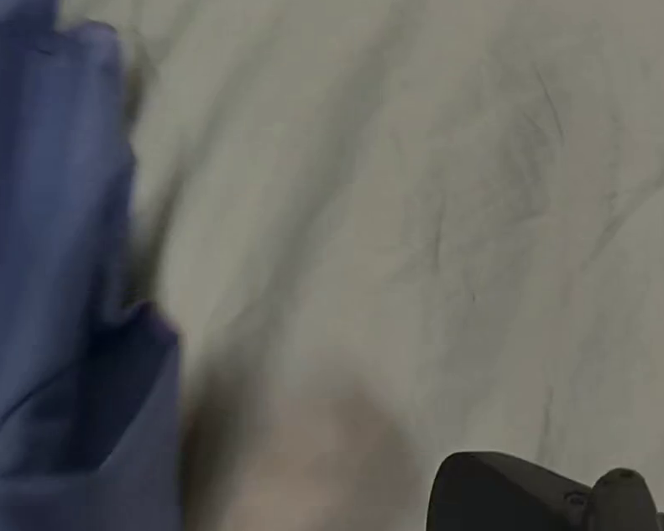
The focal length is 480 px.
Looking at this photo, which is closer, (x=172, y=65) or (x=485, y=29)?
(x=172, y=65)

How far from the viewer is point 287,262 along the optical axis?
15.2 cm

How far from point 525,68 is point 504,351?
0.131m

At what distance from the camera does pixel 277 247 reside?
6.05 inches

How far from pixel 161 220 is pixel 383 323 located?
81mm

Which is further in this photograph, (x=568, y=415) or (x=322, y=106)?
(x=322, y=106)

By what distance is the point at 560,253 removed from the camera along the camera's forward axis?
0.532 feet

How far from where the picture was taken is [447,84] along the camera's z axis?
0.629ft

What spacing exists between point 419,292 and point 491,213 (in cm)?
4.2

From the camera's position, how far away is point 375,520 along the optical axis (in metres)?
0.123

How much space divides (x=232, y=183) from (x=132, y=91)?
0.222ft

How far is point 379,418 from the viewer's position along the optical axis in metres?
0.134

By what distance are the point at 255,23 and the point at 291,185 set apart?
93 millimetres

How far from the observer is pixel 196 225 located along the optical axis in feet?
0.507

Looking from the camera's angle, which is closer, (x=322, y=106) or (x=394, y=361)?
(x=394, y=361)

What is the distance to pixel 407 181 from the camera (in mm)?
169

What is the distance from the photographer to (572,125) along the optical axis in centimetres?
18.9

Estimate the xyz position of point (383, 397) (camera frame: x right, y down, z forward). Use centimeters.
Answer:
(1.6, 3.7, 13.7)

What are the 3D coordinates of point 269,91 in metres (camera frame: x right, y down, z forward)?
(-0.022, -0.069, 0.182)

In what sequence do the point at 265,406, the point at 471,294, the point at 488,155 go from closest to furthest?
the point at 265,406
the point at 471,294
the point at 488,155

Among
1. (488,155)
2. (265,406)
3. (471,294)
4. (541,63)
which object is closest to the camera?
(265,406)

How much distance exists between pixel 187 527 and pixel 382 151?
139 millimetres

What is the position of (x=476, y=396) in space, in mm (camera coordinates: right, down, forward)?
(45, 38, 140)
